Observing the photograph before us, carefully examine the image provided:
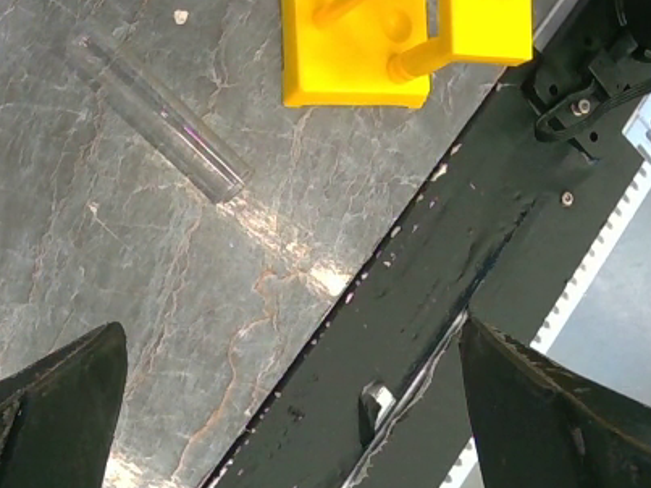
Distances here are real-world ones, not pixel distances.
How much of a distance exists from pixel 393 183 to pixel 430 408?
0.414ft

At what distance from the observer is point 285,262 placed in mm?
320

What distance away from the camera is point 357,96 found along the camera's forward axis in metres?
0.32

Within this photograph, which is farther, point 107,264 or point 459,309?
point 459,309

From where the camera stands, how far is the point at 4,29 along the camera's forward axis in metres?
0.27

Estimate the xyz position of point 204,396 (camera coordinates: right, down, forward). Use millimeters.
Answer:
(-59, 75, 305)

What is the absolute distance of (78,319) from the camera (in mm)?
281

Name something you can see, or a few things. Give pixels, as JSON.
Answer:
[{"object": "clear tube", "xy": [157, 117]}]

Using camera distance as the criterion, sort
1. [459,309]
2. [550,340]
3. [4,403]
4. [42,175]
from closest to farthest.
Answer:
[4,403], [42,175], [459,309], [550,340]

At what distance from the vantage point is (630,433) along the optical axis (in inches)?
3.27

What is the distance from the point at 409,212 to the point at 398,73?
74 mm

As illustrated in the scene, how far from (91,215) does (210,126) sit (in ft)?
0.23

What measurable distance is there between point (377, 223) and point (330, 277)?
0.127ft

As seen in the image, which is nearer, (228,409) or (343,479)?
(228,409)

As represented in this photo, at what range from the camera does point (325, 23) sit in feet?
0.99

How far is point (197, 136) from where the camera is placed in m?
0.30

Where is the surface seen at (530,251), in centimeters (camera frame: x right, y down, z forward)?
(12.0, 0.4, 37.7)

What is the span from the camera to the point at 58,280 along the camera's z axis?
0.911ft
